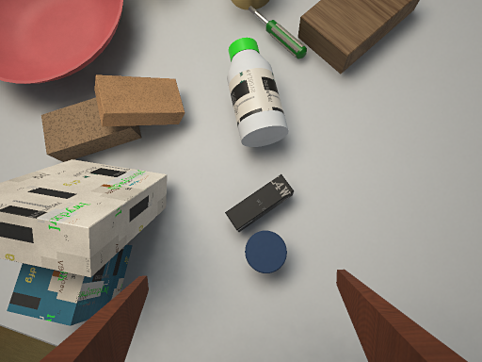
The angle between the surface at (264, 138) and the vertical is 0°.
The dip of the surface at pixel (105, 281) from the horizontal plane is 90°.
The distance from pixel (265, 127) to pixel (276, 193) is 59mm.
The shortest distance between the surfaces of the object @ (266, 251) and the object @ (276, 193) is 11mm.
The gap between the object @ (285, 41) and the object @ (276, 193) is 130mm.
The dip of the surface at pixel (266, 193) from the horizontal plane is 0°.
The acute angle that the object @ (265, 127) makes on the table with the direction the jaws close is 80°.
